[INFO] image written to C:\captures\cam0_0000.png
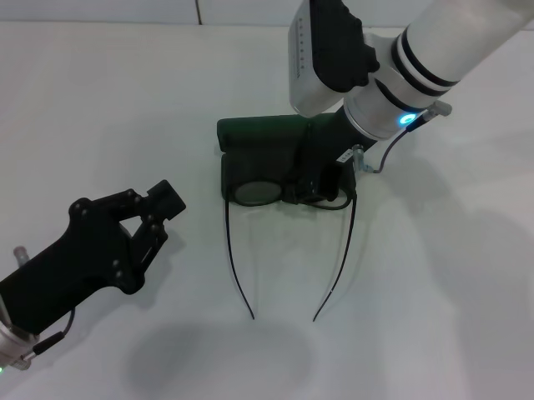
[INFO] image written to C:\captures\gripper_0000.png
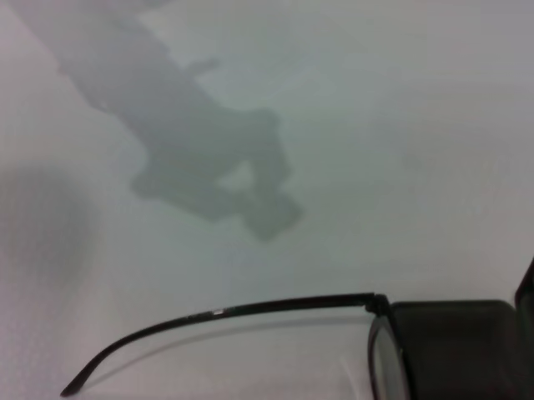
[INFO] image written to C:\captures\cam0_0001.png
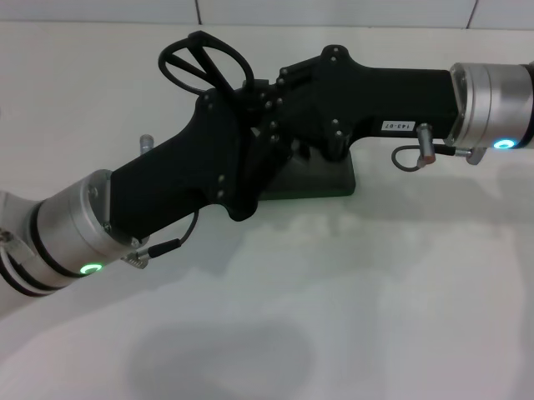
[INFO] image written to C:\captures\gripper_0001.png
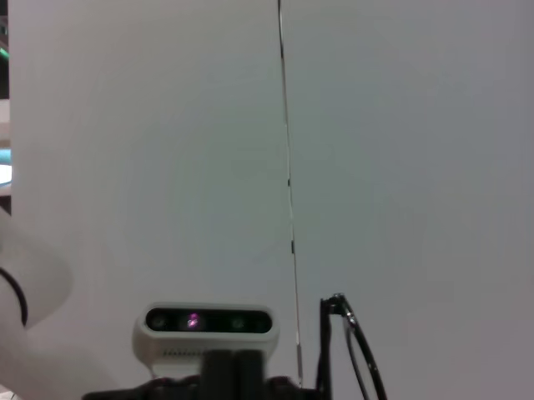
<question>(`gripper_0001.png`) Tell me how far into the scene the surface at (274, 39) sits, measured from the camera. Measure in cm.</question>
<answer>76.2</answer>
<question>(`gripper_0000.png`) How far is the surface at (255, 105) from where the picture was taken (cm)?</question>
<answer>35.0</answer>
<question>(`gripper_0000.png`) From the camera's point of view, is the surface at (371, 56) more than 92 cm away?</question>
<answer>no</answer>
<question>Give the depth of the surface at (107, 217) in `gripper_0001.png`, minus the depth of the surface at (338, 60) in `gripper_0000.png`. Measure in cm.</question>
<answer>35.0</answer>
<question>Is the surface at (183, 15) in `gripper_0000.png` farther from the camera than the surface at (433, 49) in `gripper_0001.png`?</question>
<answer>no</answer>
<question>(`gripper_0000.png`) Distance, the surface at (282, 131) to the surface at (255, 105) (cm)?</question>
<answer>2.8</answer>
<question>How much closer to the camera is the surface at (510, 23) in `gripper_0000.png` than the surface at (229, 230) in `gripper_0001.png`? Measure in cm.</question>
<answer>32.9</answer>
